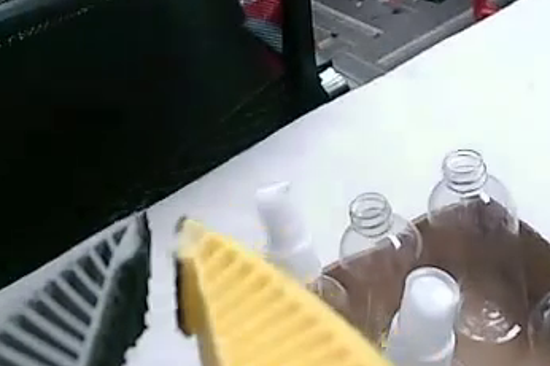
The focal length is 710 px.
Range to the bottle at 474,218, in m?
Estimated at 0.344 m.

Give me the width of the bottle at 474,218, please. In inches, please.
I'd estimate 1.5 in.

